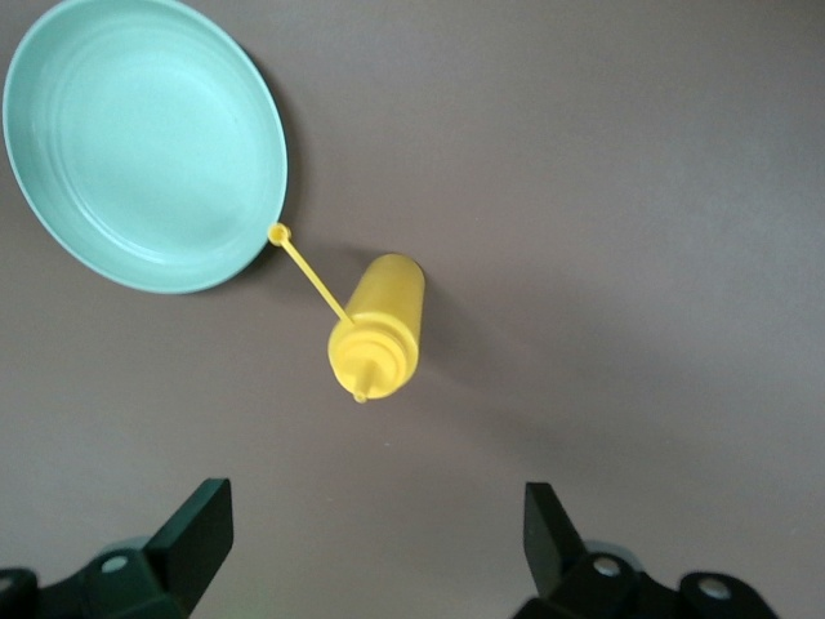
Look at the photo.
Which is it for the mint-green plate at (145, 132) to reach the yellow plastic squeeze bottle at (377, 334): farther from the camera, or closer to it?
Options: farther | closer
closer
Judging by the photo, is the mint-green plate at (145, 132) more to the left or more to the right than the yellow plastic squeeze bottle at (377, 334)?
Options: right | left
left
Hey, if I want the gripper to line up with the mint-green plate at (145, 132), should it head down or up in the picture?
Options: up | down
up
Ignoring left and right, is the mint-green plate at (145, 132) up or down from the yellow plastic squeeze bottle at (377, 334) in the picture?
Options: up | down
up
